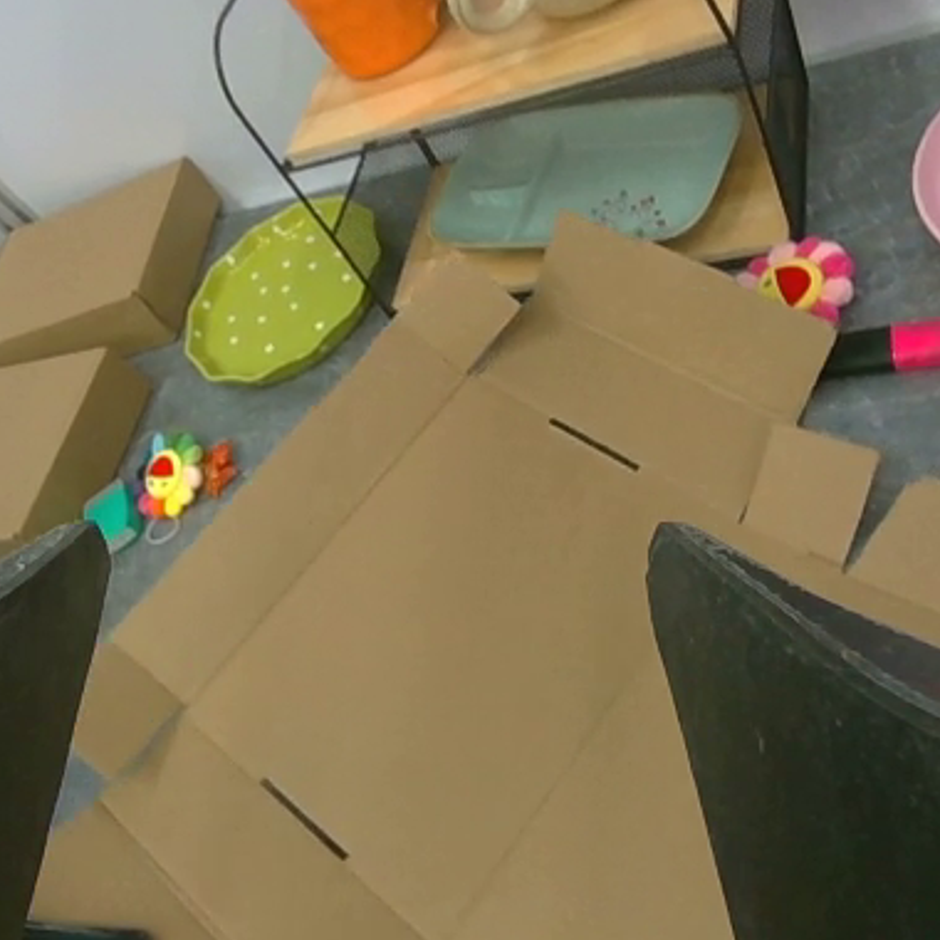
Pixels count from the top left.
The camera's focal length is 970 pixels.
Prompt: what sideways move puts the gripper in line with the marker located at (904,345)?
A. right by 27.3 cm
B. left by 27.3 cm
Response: A. right by 27.3 cm

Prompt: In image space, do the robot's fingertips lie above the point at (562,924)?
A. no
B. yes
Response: B. yes

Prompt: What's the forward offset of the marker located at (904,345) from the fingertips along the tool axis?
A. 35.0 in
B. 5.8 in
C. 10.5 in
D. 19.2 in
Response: C. 10.5 in

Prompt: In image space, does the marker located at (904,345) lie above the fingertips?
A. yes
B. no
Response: A. yes

